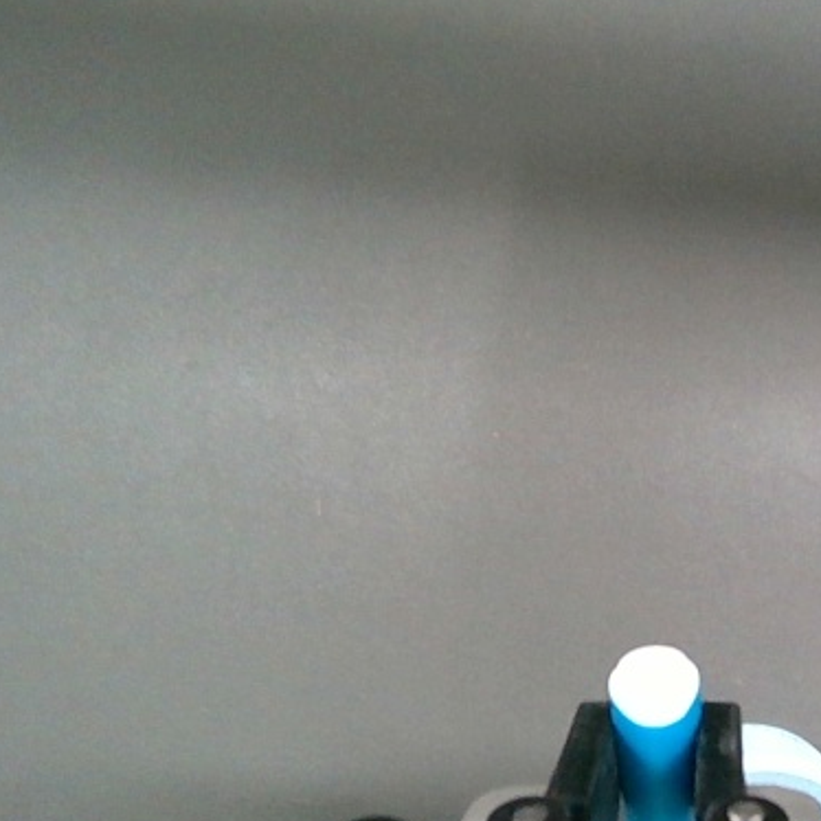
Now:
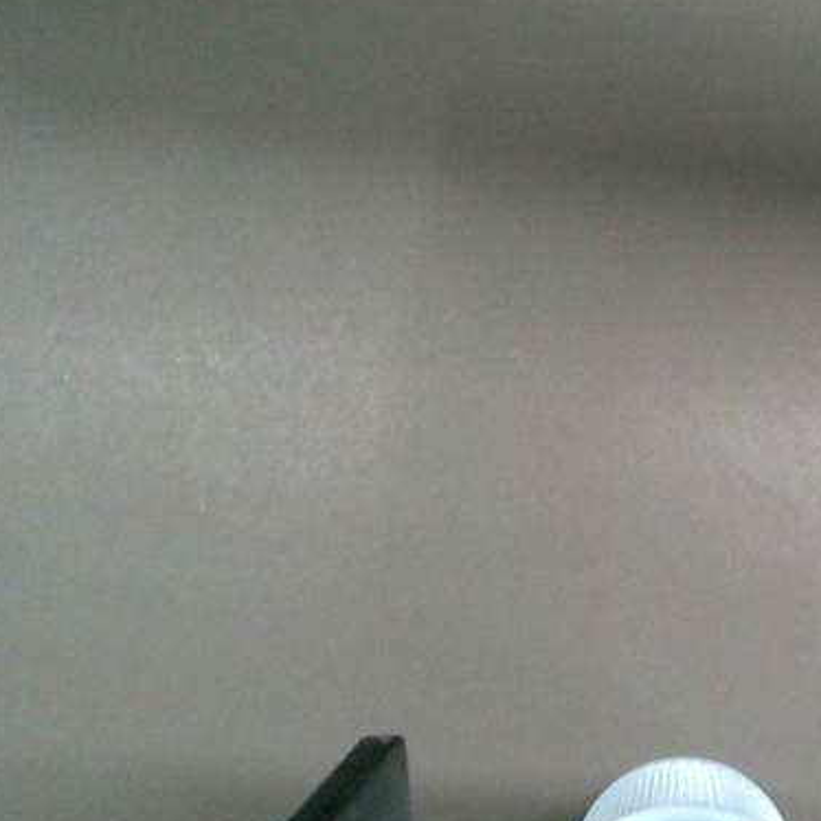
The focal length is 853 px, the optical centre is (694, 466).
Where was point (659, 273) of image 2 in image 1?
[713, 291]
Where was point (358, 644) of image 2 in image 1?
[459, 627]
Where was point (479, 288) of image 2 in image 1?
[554, 310]
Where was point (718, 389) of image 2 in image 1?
[770, 394]
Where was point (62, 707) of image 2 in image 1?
[207, 686]
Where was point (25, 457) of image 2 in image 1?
[166, 470]
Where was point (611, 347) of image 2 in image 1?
[672, 360]
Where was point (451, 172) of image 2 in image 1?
[524, 206]
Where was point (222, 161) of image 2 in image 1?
[323, 203]
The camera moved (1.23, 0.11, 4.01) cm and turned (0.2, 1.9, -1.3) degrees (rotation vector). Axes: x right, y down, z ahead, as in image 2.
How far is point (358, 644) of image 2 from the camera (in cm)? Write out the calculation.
Match in image 1: (459, 627)
Lens distortion: small
Without the rotation = (459, 627) rotated by (-0.2, -1.9, 1.3) degrees = (424, 626)
Disparity in x = 424 - 358 = 66 px
Pixels from centre = 424 - 694 = -270 px
Depth = (focal length * move right - pixels from centre * move ahead) / disparity = (853 * 1.23 - (-270) * 4.01) / 66 = (1049.19 - (-1082.7)) / 66 = 2131.89 / 66 = 32.3 cm
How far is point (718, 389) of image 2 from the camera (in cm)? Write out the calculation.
Match in image 1: (770, 394)
Lens distortion: small
Without the rotation = (770, 394) rotated by (-0.2, -1.9, 1.3) degrees = (743, 399)
Disparity in x = 743 - 718 = 25 px
Pixels from centre = 743 - 694 = 49 px
Depth = (focal length * move right - pixels from centre * move ahead) / disparity = (853 * 1.23 - 49 * 4.01) / 25 = (1049.19 - 196.49) / 25 = 852.7 / 25 = 34.1 cm
